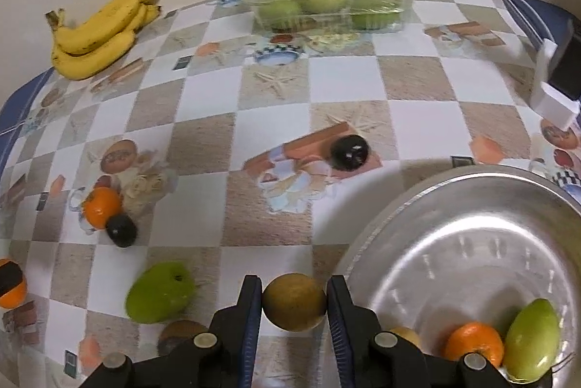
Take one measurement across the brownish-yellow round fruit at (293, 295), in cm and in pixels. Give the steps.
Actual span ≈ 2.4 cm
Edge pixels: (293, 272), (293, 332)
Apparent span = 332 − 272 = 60 px
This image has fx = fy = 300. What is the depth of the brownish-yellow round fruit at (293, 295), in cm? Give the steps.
Distance = focal length × actual span ÷ apparent span = 300 × 2.4 ÷ 60 = 12.0 cm
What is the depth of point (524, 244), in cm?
16.7
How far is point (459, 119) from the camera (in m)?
0.215
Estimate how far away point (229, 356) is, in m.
0.072
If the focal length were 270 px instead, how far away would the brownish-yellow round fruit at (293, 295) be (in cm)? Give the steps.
Distance = focal length × actual span ÷ apparent span = 270 × 2.4 ÷ 60 = 10.8 cm
